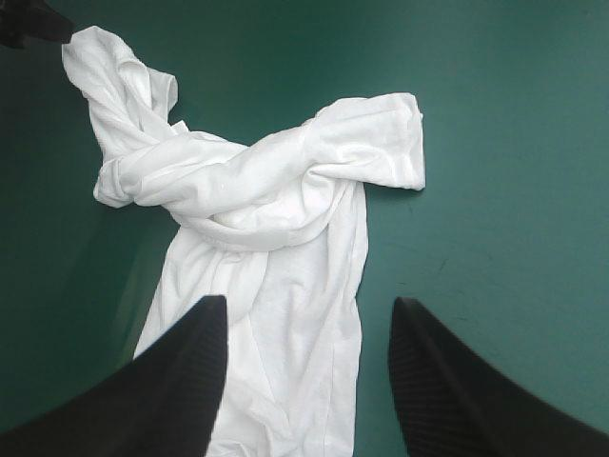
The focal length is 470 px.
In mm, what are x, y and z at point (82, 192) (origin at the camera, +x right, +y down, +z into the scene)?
(-224, -14, 479)

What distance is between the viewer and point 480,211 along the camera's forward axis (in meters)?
0.398

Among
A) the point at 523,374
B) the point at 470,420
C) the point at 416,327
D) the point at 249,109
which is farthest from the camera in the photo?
the point at 249,109

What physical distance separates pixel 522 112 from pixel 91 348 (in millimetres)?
438

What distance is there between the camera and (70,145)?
1.641 feet

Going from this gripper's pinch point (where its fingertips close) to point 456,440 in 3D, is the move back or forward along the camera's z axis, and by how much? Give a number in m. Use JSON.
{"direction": "back", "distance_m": 0.047}

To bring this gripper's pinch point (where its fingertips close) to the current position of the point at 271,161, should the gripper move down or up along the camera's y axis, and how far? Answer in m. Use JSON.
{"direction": "up", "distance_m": 0.075}

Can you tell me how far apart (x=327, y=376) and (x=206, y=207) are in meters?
0.185

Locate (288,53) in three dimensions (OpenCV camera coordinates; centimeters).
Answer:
(-1.5, -15.7, 48.3)

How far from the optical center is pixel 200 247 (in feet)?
1.417

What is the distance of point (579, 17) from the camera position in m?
0.434

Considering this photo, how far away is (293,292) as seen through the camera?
1.306 ft

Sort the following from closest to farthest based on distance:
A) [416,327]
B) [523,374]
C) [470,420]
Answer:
[470,420] → [416,327] → [523,374]

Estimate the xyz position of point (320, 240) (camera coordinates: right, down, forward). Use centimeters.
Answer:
(1.5, 3.0, 41.1)

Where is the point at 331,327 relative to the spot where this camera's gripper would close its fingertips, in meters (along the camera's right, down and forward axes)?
(0.022, 0.067, 0.261)

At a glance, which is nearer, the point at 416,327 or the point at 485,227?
the point at 416,327

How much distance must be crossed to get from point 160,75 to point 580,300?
443 millimetres

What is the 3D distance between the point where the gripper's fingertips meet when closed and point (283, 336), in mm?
278

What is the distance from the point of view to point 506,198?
0.397m

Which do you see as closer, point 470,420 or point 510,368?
point 470,420

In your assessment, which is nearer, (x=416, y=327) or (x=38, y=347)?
(x=416, y=327)

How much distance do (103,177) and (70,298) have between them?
0.118 metres

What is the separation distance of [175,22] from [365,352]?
1.315ft

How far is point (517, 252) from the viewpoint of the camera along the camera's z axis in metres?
0.382

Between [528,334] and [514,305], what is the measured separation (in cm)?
2.3

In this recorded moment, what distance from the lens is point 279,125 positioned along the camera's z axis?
46.1cm

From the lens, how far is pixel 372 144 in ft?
1.411
